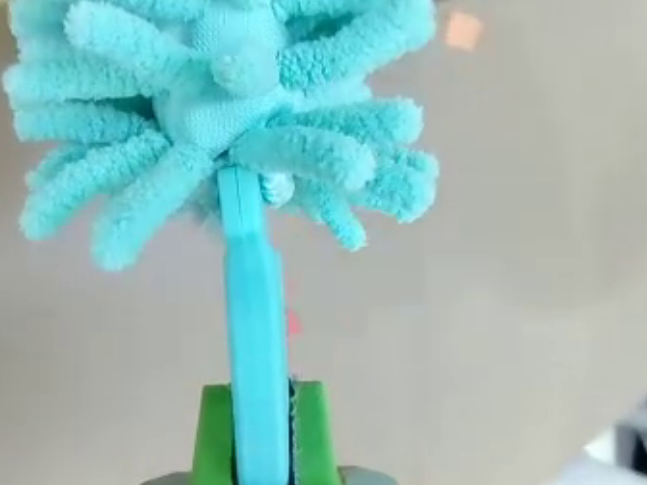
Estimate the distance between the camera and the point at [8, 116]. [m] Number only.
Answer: 0.289
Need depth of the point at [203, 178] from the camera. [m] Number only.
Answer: 0.124
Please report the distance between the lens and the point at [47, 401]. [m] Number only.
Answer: 0.304
